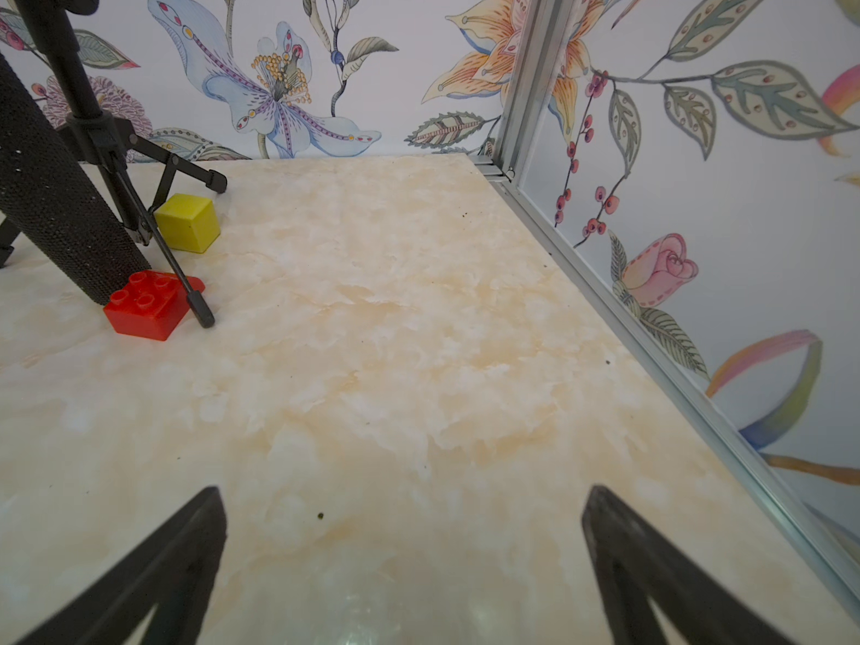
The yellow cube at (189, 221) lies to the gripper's left.
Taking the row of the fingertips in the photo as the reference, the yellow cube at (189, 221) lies above it.
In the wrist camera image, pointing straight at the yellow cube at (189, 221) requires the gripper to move up.
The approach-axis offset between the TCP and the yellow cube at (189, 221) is 19.8 centimetres.
